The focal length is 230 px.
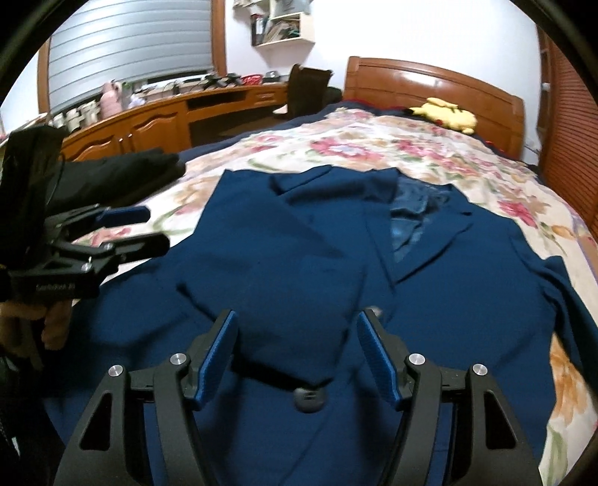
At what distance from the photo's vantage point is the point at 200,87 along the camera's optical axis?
45.39 inches

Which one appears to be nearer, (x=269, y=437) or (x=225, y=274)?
(x=269, y=437)

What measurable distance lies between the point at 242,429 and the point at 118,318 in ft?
0.384

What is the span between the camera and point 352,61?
1354mm

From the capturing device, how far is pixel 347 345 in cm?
11.4

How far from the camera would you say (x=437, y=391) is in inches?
1.99

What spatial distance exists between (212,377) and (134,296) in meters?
0.117

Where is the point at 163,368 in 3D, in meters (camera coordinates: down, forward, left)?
(0.040, 0.062, 0.046)

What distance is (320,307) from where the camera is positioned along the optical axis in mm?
124

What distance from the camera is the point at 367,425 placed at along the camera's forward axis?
0.085 metres

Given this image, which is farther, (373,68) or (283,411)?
(373,68)

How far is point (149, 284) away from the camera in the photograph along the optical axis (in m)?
0.151

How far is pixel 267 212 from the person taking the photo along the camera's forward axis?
19.1 centimetres

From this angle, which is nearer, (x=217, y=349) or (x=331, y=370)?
(x=217, y=349)

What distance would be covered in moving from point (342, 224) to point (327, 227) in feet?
0.046

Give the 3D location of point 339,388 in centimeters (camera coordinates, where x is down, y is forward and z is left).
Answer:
(6.9, 10.1, -2.1)

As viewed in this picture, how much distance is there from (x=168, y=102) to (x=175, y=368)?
1.305 meters

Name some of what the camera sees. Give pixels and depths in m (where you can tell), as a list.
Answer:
- yellow plush toy (445,114)
- dark button (308,398): 0.099 m
- navy suit jacket (449,299)
- black garment (123,172)
- desk (150,123)
